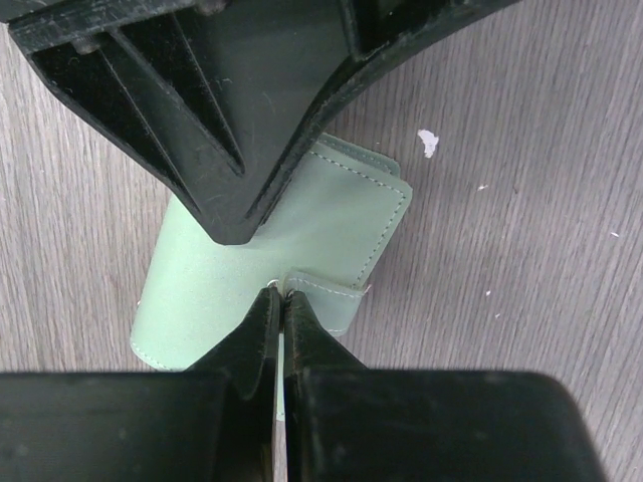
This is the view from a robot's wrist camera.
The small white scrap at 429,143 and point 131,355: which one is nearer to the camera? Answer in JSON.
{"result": "small white scrap at 429,143"}

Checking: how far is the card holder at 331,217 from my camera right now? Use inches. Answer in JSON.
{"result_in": 5.6}

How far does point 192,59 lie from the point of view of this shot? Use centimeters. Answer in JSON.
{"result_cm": 9.0}

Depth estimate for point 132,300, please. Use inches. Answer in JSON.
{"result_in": 7.2}

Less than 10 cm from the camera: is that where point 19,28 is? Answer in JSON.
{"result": true}

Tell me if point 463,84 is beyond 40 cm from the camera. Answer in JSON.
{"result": false}

